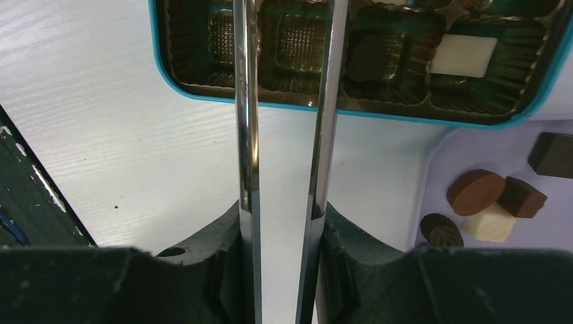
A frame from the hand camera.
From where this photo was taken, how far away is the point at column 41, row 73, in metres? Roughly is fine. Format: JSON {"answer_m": 0.20}
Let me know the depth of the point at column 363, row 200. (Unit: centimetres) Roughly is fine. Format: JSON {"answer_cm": 22}
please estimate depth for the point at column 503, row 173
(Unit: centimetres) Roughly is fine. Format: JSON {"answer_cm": 20}
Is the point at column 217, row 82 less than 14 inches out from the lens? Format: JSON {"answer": true}
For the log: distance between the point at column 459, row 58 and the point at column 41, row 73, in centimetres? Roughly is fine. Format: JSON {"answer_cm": 27}
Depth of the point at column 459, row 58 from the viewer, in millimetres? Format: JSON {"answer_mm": 157}
